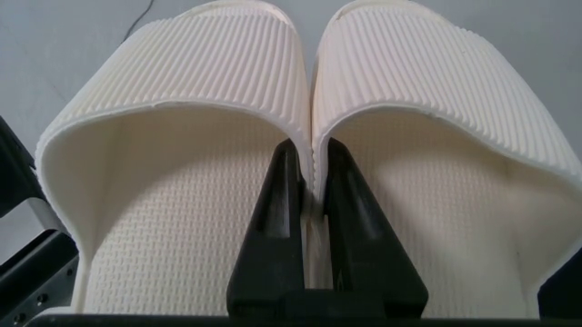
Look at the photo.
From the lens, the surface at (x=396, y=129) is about 126 mm away.
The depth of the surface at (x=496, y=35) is 356 mm.
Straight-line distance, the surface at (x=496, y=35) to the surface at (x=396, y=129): 339 mm.
